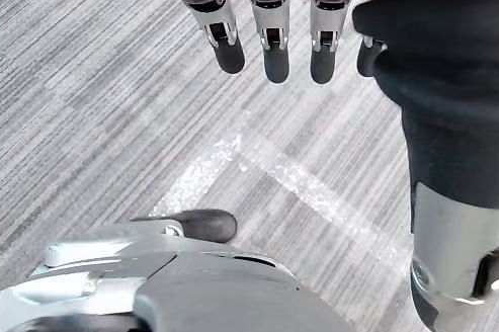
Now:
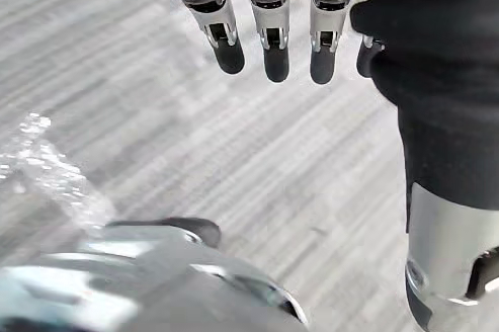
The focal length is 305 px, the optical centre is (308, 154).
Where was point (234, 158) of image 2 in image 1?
[383, 121]
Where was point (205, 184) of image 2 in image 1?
[368, 147]
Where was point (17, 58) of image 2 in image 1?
[206, 72]
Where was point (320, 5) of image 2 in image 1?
on the gripper
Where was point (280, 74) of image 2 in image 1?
on the gripper
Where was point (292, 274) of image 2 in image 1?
hidden
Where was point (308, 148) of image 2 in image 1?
hidden
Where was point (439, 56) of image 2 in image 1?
on the gripper
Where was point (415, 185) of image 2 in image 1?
on the gripper
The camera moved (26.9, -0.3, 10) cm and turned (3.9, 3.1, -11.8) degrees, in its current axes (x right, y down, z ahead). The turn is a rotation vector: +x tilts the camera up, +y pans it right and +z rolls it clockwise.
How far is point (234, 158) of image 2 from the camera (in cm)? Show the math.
Same point in image 1: (383, 121)
Lens distortion: small
Without the rotation = (383, 121) rotated by (-3.9, -3.1, 11.8) degrees = (369, 156)
Parallax in x = 369 − 234 = 135 px
Pixels from centre = 369 − 308 = 61 px
Depth = (focal length × move right − pixels from centre × move ahead) ÷ parallax = (305 × 26.9 − 61 × 10) ÷ 135 = (8204.5 − 610) ÷ 135 = 7594.5 ÷ 135 = 56.3 cm
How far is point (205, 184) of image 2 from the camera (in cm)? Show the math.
Same point in image 1: (368, 147)
Lens distortion: small
Without the rotation = (368, 147) rotated by (-3.9, -3.1, 11.8) degrees = (349, 178)
Parallax in x = 349 − 205 = 144 px
Pixels from centre = 349 − 308 = 41 px
Depth = (focal length × move right − pixels from centre × move ahead) ÷ parallax = (305 × 26.9 − 41 × 10) ÷ 144 = (8204.5 − 410) ÷ 144 = 7794.5 ÷ 144 = 54.1 cm
